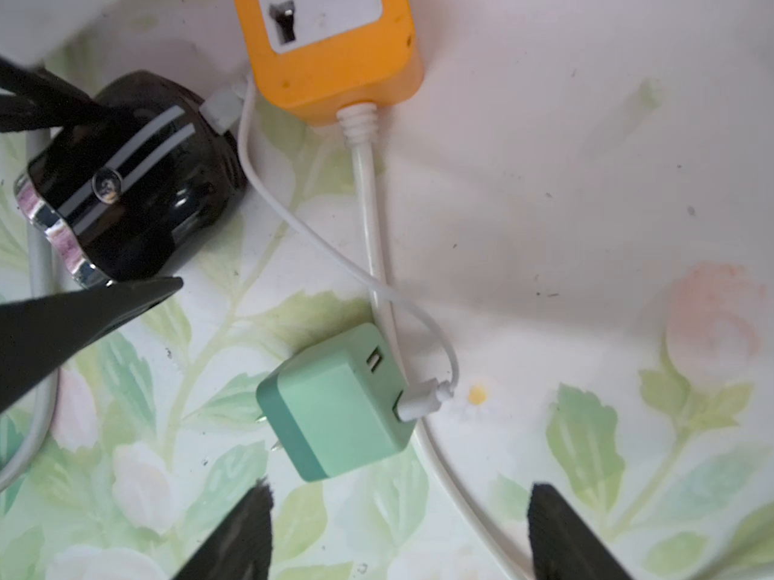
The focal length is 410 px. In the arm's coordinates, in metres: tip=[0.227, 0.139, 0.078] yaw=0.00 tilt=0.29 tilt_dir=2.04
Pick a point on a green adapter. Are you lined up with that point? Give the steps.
Green adapter: at (333, 401)
Spot straight below the gripper: (420, 403)
Gap right in the image ≈ -0.029 m
Gap up in the image ≈ 0.001 m
Image right, in the arm's axes = (cos(yaw), sin(yaw)) = (cos(0.00), sin(0.00)) = (1.000, 0.000)
Image up, in the arm's axes = (-sin(yaw), cos(yaw)) = (0.000, 1.000)
Move = gap right × image right + gap up × image up = -0.029 × (1.000, 0.000) + 0.001 × (0.000, 1.000) = (-0.029, 0.001) m
Goal = tip + move = (0.227, 0.139) + (-0.029, 0.001) = (0.198, 0.140) m
Length of the move = √((-0.029)² + 0.001²) = 0.029 m
Lined up (within 0.02 m)? 0.029 ≥ 0.02, so no
